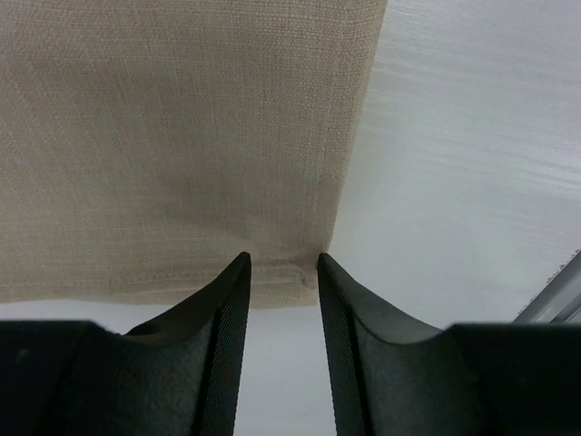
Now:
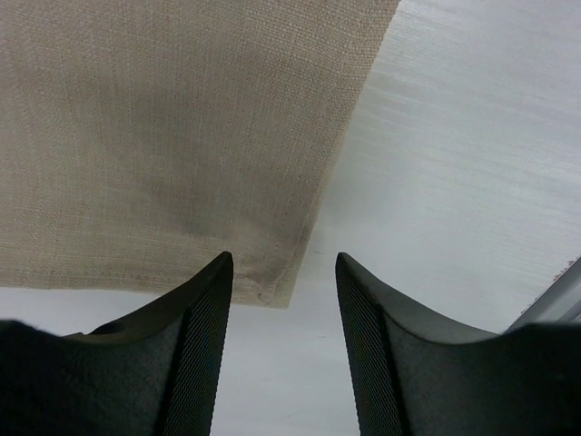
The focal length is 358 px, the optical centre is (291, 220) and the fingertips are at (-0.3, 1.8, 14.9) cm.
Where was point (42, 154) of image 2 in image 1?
[71, 178]
